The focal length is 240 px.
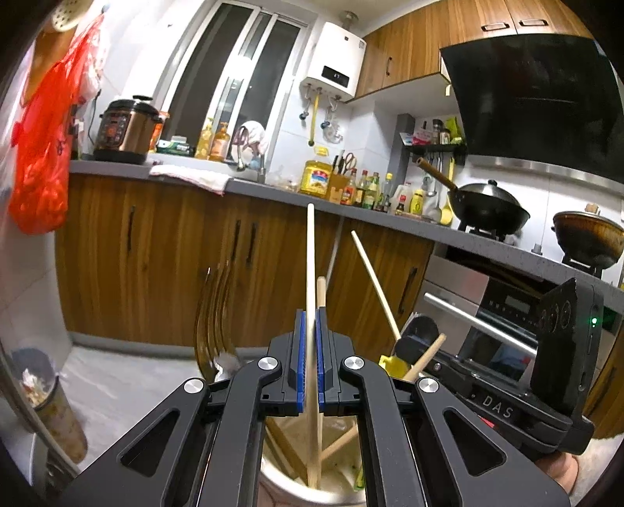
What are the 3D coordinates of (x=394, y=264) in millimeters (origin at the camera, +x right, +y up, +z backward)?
(265, -19, -753)

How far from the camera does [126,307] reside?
0.71m

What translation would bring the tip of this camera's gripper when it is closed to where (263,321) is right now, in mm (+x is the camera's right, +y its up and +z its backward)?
(-216, -244, -884)

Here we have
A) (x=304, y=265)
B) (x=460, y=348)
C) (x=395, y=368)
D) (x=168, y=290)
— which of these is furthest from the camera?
(x=304, y=265)

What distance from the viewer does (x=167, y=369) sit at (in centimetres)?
80.6

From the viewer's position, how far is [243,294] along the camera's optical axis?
93.4 centimetres

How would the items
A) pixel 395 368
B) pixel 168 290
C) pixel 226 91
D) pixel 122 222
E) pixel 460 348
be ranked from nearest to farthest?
1. pixel 395 368
2. pixel 460 348
3. pixel 122 222
4. pixel 168 290
5. pixel 226 91

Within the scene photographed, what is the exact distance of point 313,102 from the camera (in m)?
1.33

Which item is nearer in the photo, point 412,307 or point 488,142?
point 412,307

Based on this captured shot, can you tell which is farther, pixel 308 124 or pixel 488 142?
pixel 308 124

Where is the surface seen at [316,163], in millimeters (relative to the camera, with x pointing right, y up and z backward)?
(21, 544, -1319)

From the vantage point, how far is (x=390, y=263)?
0.77m

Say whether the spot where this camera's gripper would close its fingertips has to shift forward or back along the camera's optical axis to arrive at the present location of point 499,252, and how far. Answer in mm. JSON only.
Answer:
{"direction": "forward", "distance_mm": 294}

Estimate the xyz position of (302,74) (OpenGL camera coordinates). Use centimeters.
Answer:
(-6.9, 117.4, -120.8)

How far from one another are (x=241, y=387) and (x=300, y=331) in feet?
0.13

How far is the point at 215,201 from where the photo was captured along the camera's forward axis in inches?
30.75

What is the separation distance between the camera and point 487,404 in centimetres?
8.2

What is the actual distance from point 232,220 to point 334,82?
1.11 metres

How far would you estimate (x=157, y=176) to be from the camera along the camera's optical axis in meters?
0.63

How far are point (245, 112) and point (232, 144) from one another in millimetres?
292

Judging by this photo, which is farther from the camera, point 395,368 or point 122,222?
point 122,222

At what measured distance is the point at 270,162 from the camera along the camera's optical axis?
1345 mm

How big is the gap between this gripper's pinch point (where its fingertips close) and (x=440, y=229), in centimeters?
57.6

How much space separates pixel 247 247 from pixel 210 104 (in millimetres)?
1066

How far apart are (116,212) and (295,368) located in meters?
0.88

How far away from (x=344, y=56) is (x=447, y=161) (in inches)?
37.83

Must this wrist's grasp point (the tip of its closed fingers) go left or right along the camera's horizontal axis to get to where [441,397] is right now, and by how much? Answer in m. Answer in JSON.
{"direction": "right", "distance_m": 0.040}
